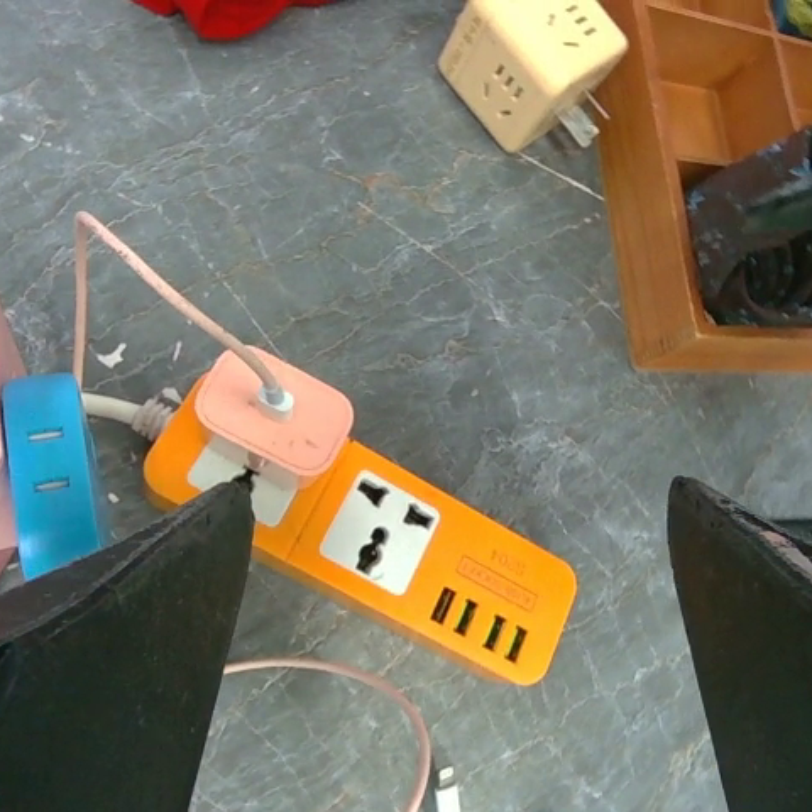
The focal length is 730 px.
Left or right: which direction should I push the plug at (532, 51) to close its gap with the photo's centre line? Left.
If the robot grabbed at the view's centre and missed the plug, on which side of the plug did that attempt land, right or left? Left.
If someone viewed this photo upside down, would the orange socket strip look higher than the plug to them? Yes.
A horizontal line sweeps up the photo from the bottom edge. Which of the plug or the orange socket strip does it touch first? The orange socket strip.
